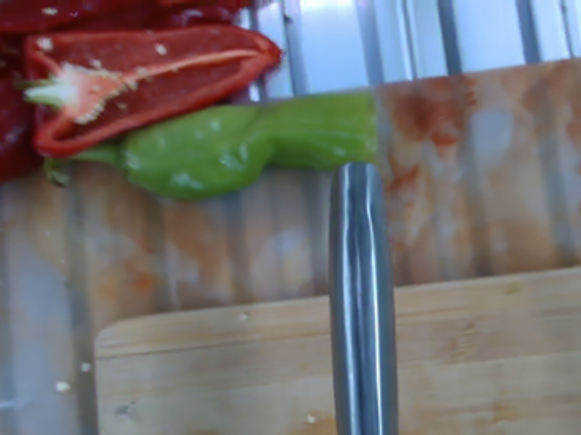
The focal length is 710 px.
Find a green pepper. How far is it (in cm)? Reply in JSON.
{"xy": [197, 157], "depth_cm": 33.8}
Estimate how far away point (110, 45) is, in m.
0.34
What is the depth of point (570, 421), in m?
0.33
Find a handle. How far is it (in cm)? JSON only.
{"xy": [372, 369], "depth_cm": 15.8}
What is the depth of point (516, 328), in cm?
33.2
